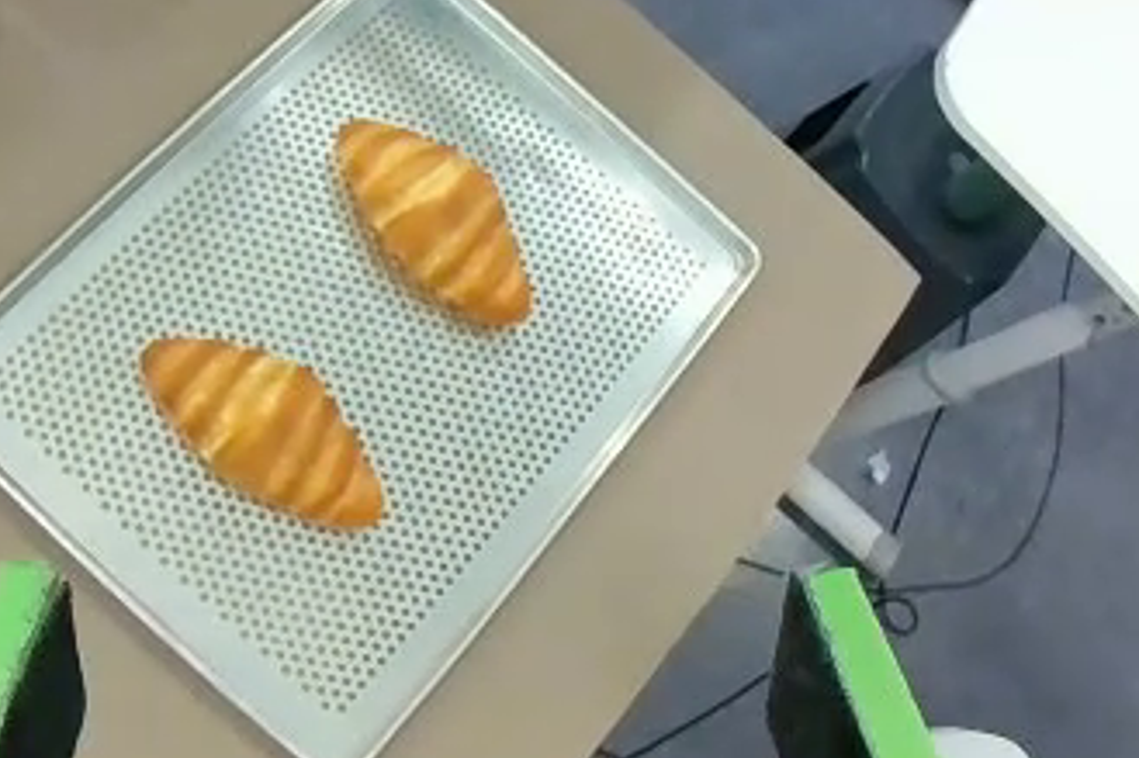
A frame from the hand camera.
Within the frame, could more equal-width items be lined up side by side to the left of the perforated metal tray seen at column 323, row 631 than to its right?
No
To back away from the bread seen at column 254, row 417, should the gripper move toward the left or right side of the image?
Right
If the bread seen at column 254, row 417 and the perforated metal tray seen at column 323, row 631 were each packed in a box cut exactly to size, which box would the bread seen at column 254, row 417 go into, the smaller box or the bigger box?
The smaller box
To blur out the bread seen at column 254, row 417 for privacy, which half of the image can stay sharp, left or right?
Right
